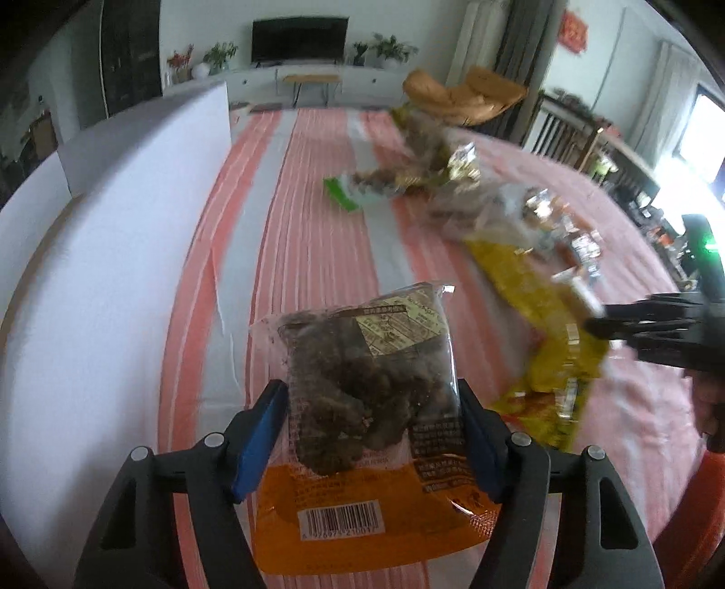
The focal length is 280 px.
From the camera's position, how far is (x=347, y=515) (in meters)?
0.068

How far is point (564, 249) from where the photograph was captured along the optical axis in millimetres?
236

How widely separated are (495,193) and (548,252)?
82mm

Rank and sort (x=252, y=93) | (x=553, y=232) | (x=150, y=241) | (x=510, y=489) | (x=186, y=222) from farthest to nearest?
(x=252, y=93)
(x=553, y=232)
(x=186, y=222)
(x=150, y=241)
(x=510, y=489)

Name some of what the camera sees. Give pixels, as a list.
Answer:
- white board (113, 236)

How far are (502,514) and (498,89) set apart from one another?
2365mm

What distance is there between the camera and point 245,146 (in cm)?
29.0

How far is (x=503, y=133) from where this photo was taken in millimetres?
1900

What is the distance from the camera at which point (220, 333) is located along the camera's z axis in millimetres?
145

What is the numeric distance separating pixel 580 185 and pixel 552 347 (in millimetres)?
561

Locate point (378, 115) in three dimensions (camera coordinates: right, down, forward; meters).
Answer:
(0.022, -0.349, 0.410)

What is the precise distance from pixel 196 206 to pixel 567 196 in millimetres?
545

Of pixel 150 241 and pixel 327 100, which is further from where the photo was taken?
pixel 327 100

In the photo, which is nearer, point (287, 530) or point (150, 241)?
point (287, 530)

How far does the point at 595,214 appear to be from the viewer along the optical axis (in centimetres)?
35.9

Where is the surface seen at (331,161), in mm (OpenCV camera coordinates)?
(-38, -166, 278)

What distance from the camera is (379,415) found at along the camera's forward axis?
0.088 meters

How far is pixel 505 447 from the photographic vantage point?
0.067 metres
